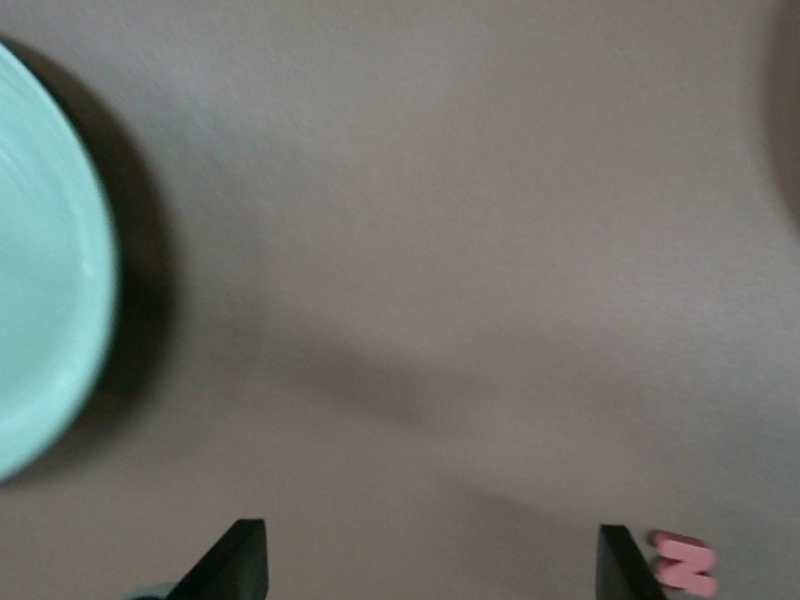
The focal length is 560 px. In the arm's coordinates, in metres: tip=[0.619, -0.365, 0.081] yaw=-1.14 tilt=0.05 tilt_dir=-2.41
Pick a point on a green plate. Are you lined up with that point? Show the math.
Green plate: at (55, 225)
Going straight down, the gripper lands at: (442, 453)
Gap right in the image: about -0.155 m
Gap up in the image: about 0.102 m
Image right, in the arm's axes = (cos(yaw), sin(yaw)) = (cos(-1.14), sin(-1.14)) = (0.418, -0.909)
Image up, in the arm's axes = (-sin(yaw), cos(yaw)) = (0.909, 0.418)
Move = gap right * image right + gap up * image up = -0.155 * (0.418, -0.909) + 0.102 * (0.909, 0.418) = (0.028, 0.184) m
Target = tip + move = (0.619, -0.365) + (0.028, 0.184) = (0.647, -0.181) m
Distance to move = sqrt(0.028^2 + 0.184^2) = 0.186 m
Lined up (within 0.02 m)? 0.186 >= 0.02, so no
